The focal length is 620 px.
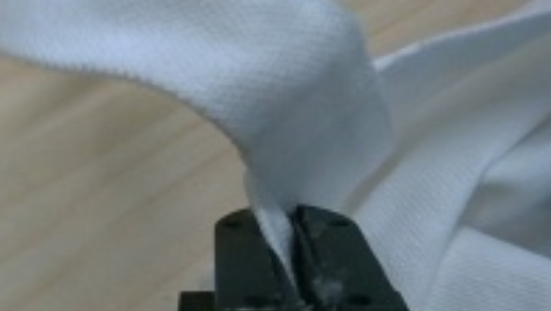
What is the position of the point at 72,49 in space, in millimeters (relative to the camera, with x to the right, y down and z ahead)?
(-33, -17, 99)

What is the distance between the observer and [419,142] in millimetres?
159

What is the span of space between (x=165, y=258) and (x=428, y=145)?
0.236 feet

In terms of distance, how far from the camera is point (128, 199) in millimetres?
158

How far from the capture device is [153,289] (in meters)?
0.15

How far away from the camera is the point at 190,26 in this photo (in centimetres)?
9.8

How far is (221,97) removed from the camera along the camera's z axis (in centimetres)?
9.5

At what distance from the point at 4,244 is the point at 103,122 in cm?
4.4

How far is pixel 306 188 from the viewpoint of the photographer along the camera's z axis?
0.401 feet

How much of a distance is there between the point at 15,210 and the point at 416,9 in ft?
0.48

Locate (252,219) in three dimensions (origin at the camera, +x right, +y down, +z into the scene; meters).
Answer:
(-0.004, 0.012, 0.113)

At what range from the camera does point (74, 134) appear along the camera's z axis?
0.17m

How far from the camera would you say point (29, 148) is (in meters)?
0.16

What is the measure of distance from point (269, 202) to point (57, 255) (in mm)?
64

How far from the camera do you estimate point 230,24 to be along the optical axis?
0.10 m

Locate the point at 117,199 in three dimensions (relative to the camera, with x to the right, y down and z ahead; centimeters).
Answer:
(-4.2, 1.2, 15.8)

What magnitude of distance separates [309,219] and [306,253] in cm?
1.3
